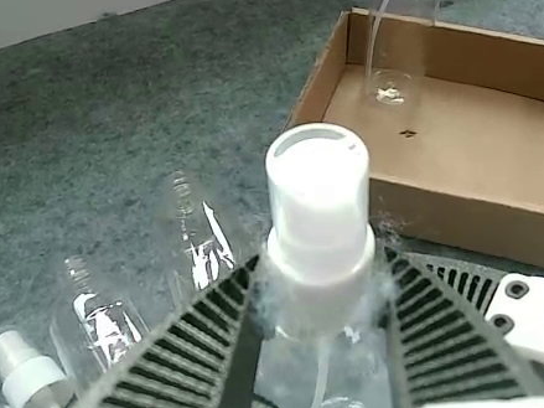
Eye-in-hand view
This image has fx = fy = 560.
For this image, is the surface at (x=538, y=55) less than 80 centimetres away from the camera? yes
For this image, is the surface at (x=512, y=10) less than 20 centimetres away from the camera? no
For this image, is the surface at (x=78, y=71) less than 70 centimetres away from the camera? yes
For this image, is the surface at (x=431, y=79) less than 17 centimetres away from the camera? no
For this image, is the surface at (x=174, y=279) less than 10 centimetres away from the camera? no
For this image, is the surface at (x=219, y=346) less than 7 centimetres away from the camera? no
